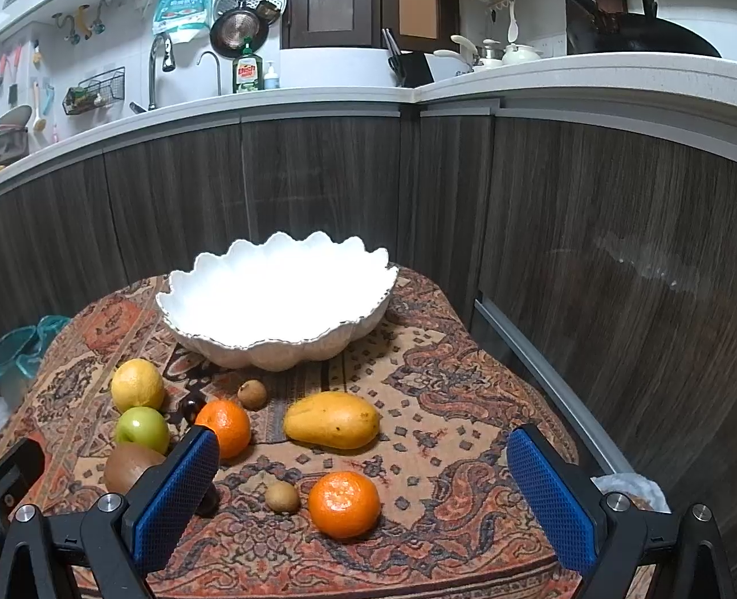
What's the depth of the spot at pixel (550, 516) in this frame? Answer: 2.7 inches
What's the depth of the spot at pixel (245, 85) in this frame? Answer: 41.2 inches
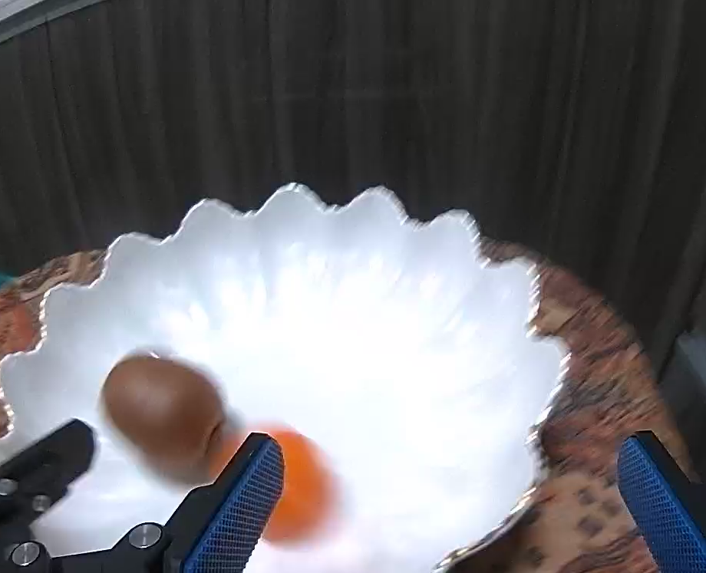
What's the depth of the spot at pixel (97, 513) in this frame? Answer: 7.3 inches
What's the depth of the spot at pixel (85, 139) in this frame? Answer: 27.3 inches
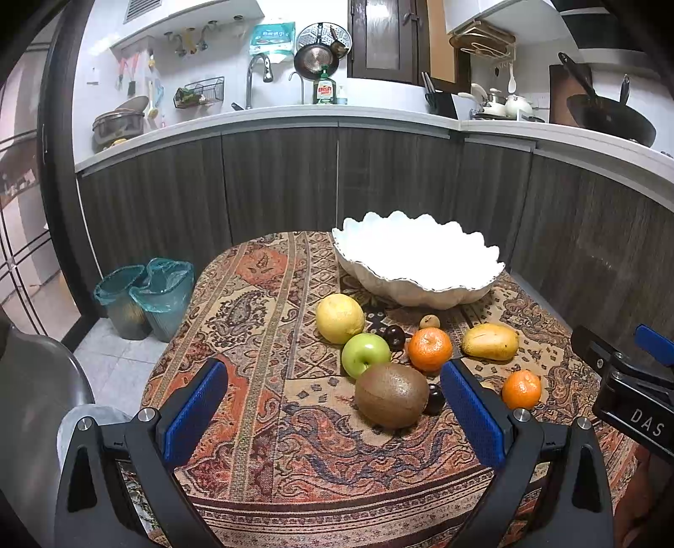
What's the depth of the spot at pixel (461, 401) in this frame? Answer: 3.4 inches
What's the depth of the spot at pixel (458, 309) in this frame? Answer: 13.9 inches
